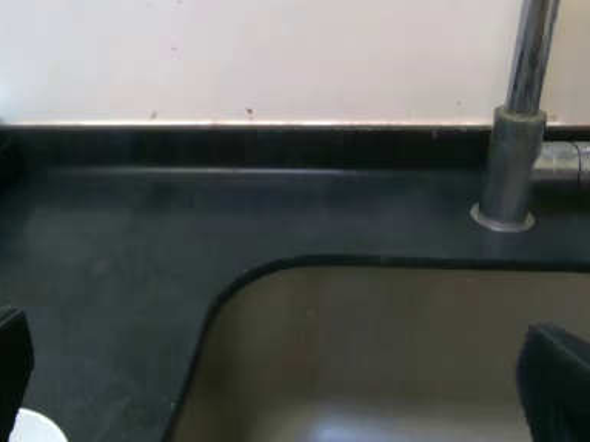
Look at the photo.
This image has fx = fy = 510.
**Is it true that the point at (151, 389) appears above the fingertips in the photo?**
no

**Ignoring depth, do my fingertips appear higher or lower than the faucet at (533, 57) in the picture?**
lower

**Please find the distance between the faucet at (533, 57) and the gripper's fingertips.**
325 mm

